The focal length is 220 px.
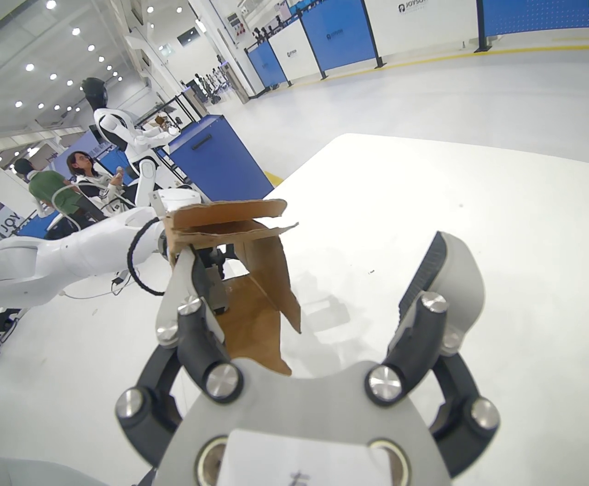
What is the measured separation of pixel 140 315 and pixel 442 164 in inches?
91.55

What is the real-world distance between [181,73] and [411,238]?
712.9 centimetres

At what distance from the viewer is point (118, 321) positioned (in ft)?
6.129

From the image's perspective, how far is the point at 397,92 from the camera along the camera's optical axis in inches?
97.98

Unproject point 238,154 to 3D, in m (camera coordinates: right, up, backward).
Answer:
(-0.366, 0.457, -1.378)

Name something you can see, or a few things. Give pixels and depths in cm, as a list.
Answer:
- table [460, 194]: 42.0 cm
- carton [257, 276]: 22.7 cm

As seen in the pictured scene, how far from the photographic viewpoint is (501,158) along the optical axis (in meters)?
0.432

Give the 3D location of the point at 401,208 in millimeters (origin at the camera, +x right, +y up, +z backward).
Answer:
(219, 39, -458)

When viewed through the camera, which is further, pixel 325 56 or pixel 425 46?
pixel 325 56

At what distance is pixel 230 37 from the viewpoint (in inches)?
190.58

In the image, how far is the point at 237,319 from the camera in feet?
0.661

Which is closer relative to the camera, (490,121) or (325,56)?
(490,121)

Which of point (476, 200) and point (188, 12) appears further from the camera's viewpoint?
point (188, 12)

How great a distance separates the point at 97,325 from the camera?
6.378 ft

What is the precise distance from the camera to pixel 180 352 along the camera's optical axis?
0.069 meters

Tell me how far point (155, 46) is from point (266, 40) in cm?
287.4

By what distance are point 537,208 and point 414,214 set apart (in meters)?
0.184

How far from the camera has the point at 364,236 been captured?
0.453m
